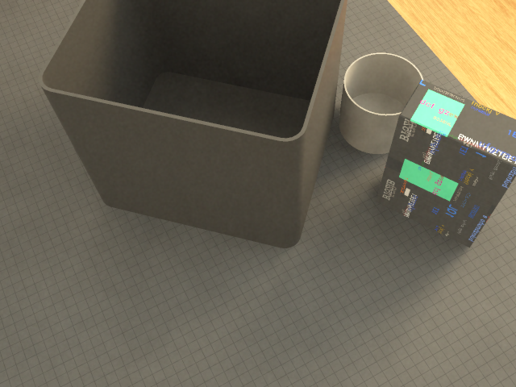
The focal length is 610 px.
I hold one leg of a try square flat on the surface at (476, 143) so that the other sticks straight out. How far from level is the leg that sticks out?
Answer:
approximately 89 deg
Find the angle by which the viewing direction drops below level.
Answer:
approximately 61 deg
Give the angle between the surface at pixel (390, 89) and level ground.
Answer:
approximately 90 deg
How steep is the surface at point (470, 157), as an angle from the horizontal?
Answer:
approximately 90 deg
